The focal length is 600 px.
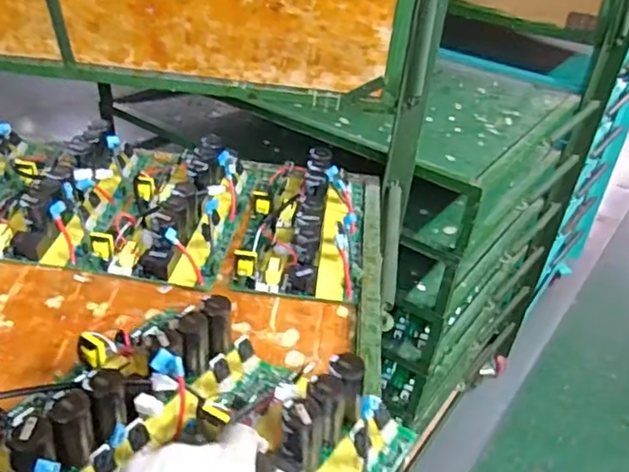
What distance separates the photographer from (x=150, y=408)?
0.46m

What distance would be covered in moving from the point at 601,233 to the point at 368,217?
2278 millimetres

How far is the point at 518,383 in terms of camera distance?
172.2 centimetres

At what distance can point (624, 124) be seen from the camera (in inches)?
70.62

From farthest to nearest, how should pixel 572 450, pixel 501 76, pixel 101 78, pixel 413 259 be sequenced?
pixel 572 450
pixel 501 76
pixel 413 259
pixel 101 78

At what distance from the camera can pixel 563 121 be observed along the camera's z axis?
110.0 centimetres

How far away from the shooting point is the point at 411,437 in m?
0.47

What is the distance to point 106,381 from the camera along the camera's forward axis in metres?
0.45

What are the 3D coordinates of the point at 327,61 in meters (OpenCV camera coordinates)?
(0.016, -0.217, 0.739)

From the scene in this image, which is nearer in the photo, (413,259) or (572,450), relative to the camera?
(413,259)

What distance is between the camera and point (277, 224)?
718 mm

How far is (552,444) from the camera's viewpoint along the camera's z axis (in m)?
1.56

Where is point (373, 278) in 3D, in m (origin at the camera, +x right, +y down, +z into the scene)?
(0.065, 0.046, 0.647)

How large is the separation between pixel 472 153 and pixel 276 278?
1.566ft

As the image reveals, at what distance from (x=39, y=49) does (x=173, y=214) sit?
0.31m

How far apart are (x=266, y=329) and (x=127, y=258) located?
17.9 cm

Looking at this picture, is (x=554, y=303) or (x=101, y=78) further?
(x=554, y=303)

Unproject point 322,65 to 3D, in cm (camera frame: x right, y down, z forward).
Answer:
(1.0, -21.3, 74.4)

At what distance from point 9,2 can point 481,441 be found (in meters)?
1.41

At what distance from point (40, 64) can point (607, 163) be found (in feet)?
5.42

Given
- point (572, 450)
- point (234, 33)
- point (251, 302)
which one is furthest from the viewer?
point (572, 450)

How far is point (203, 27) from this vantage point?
72.7 cm

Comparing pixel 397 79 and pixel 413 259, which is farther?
pixel 413 259
